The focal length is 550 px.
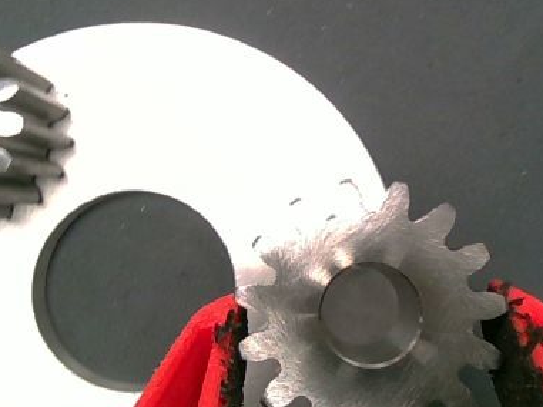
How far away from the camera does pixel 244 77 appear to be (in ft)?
0.47

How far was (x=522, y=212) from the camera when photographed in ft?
0.47

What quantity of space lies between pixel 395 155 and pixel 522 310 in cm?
7.1

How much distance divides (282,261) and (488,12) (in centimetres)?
10.7

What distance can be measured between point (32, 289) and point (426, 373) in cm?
10.2

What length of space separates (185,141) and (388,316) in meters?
0.08

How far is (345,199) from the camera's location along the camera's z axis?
8.4cm

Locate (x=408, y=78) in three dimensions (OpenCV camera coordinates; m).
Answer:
(0.038, -0.034, 0.147)

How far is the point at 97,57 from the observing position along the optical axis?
0.14 meters

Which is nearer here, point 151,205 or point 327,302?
point 327,302

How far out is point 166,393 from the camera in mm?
74

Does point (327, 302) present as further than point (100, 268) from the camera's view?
No

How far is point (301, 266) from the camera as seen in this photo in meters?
0.08

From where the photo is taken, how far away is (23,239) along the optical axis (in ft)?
0.47

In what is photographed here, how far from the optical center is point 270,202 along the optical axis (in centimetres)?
14.0

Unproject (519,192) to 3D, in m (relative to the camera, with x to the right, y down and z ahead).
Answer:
(0.068, -0.003, 0.144)

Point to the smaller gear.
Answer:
[364,322]

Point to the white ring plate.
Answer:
(183, 130)
